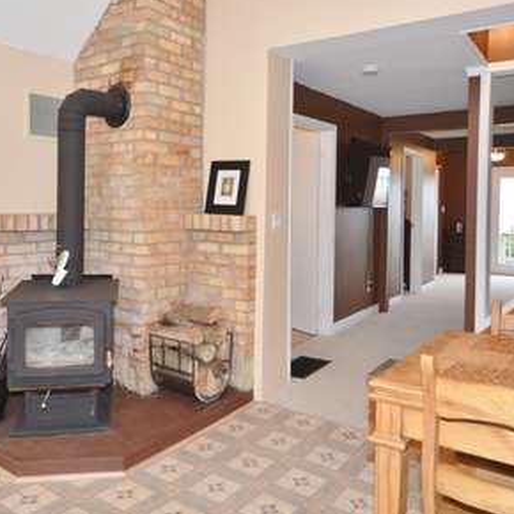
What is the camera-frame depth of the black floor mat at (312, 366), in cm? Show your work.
Edge pixels: (290, 362), (330, 362)
Actual span parallel to the image plane ≈ 32.7 cm
Span in the image = 330 − 290 = 40 px
Focal length ≈ 500 px
Depth = focal length × actual span / span in the image = 500 × 32.7 / 40 = 408.8 cm
